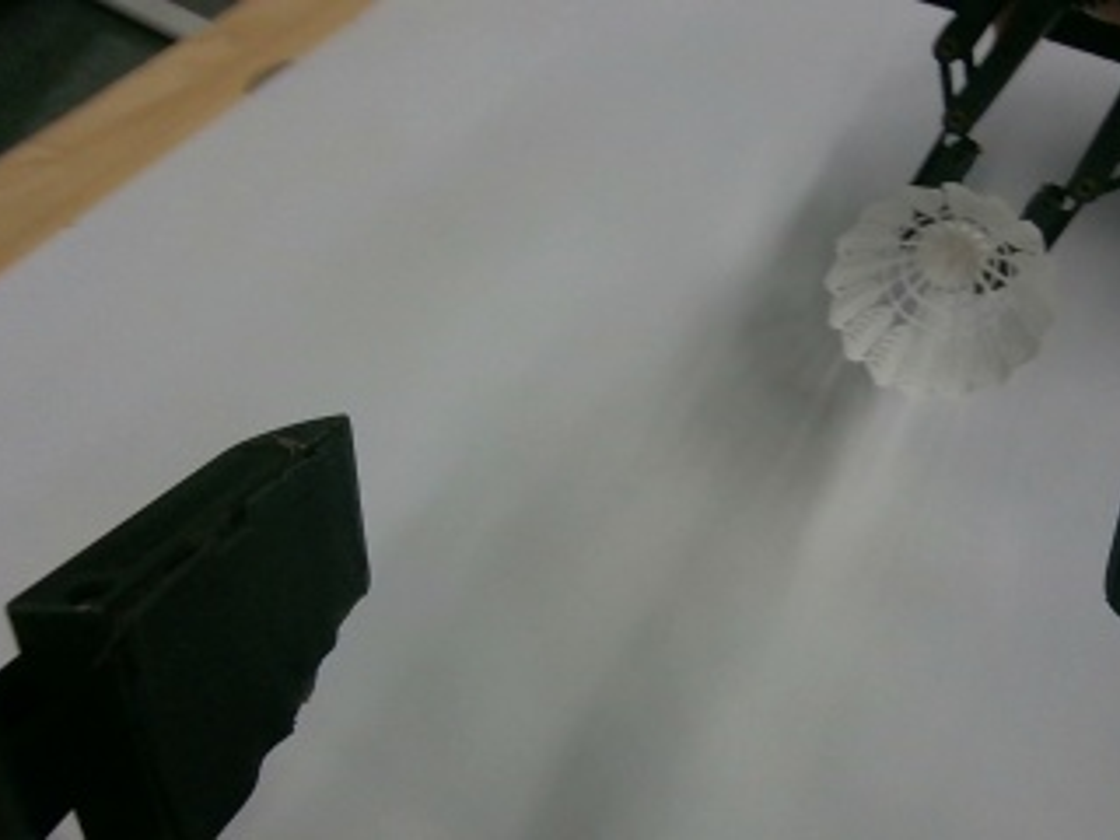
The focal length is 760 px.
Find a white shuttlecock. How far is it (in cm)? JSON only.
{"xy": [939, 274], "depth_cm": 26.4}
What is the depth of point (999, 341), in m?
0.27
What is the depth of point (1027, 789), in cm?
25.0
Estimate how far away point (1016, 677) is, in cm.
26.9
